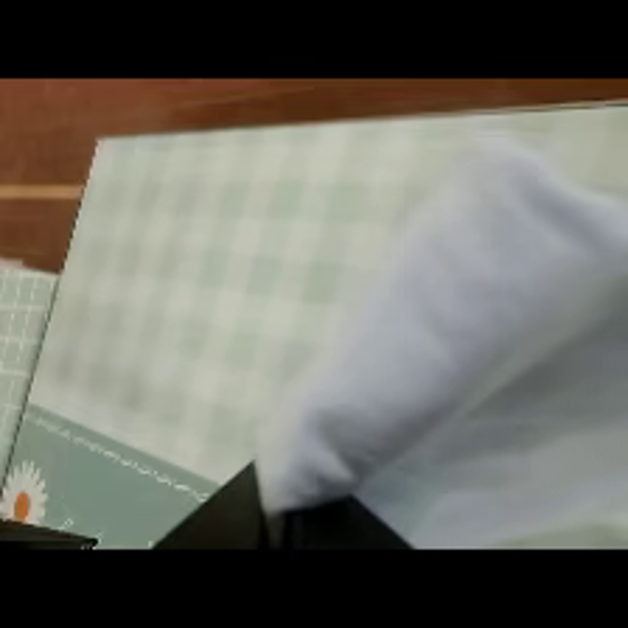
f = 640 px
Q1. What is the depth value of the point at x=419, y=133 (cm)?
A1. 56.2 centimetres

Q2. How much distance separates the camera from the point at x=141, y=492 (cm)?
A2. 72.6 centimetres

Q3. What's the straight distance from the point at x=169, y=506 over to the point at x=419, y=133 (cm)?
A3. 45.0 centimetres

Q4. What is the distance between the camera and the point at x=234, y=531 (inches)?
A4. 5.4 inches

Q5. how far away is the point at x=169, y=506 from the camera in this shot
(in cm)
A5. 69.3 centimetres

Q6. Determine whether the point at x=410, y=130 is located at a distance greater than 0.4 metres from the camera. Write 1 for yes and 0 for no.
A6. 1

